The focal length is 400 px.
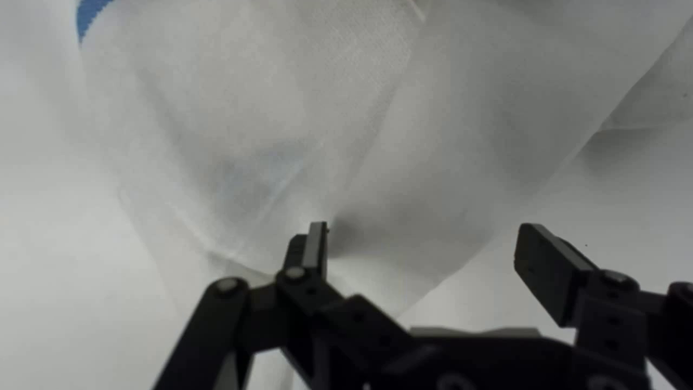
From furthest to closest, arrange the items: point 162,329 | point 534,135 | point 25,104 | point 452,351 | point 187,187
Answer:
1. point 162,329
2. point 25,104
3. point 187,187
4. point 534,135
5. point 452,351

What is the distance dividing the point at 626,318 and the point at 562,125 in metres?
0.075

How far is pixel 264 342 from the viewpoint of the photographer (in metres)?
0.114

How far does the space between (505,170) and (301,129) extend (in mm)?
82

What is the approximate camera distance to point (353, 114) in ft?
0.530

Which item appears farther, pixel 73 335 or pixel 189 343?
pixel 73 335

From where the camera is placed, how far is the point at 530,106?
5.54 inches

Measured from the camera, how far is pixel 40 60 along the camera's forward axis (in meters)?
0.224

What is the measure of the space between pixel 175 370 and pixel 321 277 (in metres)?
0.048

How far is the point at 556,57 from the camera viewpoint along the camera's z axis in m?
0.136

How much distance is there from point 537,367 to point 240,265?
0.132 metres

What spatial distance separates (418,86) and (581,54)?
5.5 cm

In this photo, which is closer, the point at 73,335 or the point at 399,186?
the point at 399,186

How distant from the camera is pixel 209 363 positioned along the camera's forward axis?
0.277ft

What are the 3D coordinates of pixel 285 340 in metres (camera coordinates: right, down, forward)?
(-0.018, 0.043, 0.117)

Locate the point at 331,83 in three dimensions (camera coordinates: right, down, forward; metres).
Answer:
(-0.006, -0.045, 0.159)

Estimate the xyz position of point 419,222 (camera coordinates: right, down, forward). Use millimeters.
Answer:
(30, 11, 161)

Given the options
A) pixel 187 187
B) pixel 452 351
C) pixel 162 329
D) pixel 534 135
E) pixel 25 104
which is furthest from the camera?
pixel 162 329

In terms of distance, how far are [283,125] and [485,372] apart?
116 mm

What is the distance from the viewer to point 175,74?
155 mm

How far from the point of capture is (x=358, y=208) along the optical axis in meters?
0.163

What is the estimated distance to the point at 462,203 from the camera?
15.7cm
